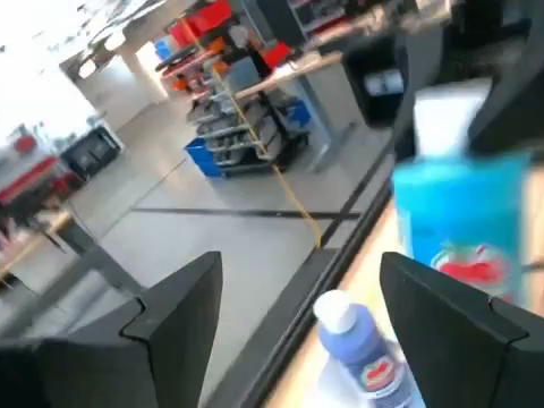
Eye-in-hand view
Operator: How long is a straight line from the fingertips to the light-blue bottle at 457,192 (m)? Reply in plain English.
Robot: approx 0.066 m
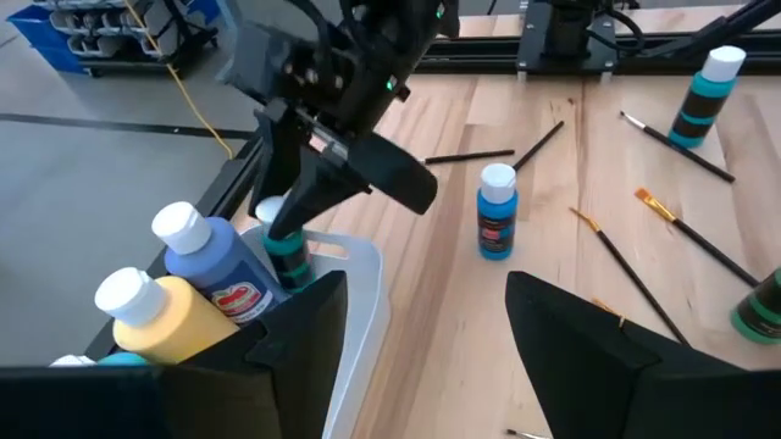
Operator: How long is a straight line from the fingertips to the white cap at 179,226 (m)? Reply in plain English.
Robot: approx 0.203 m
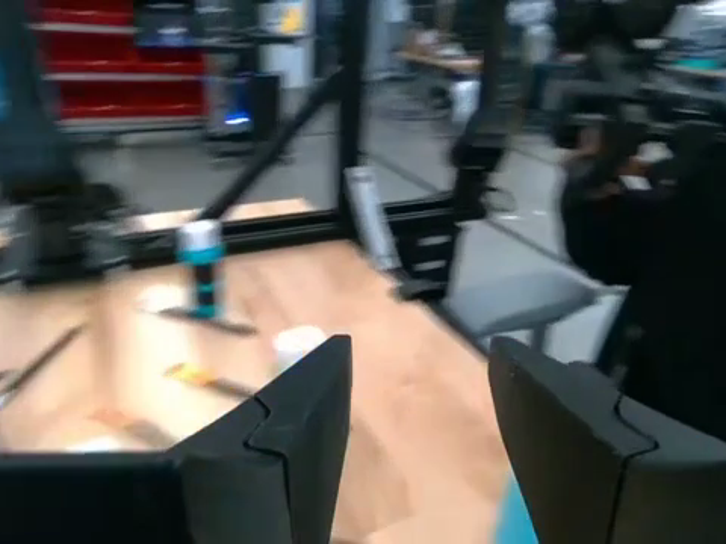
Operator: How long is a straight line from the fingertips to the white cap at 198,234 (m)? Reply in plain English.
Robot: approx 0.425 m
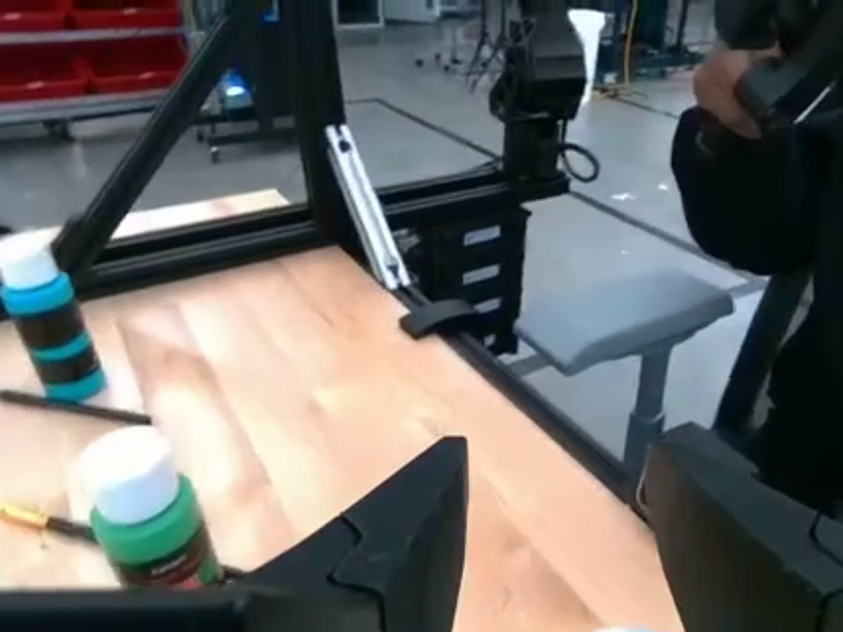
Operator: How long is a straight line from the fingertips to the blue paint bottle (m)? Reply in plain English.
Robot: approx 0.376 m
